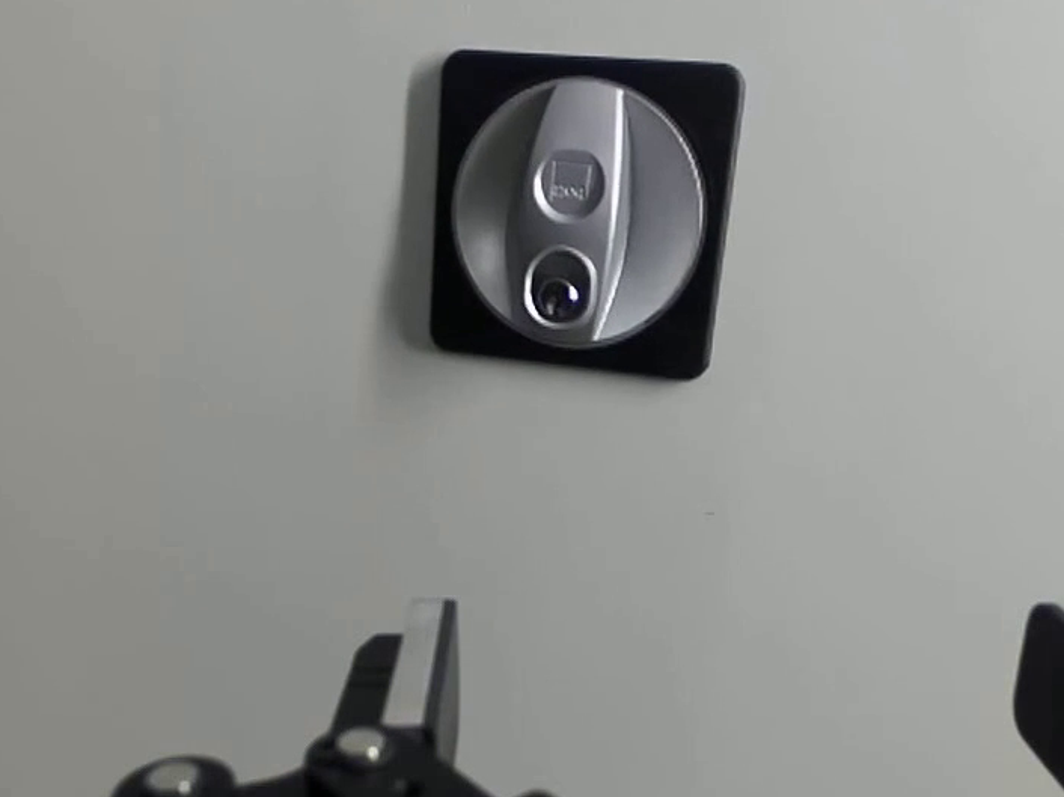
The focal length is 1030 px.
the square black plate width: 9.2cm
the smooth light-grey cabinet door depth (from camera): 31.9cm
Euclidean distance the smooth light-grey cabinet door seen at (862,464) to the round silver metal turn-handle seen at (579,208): 11.7cm
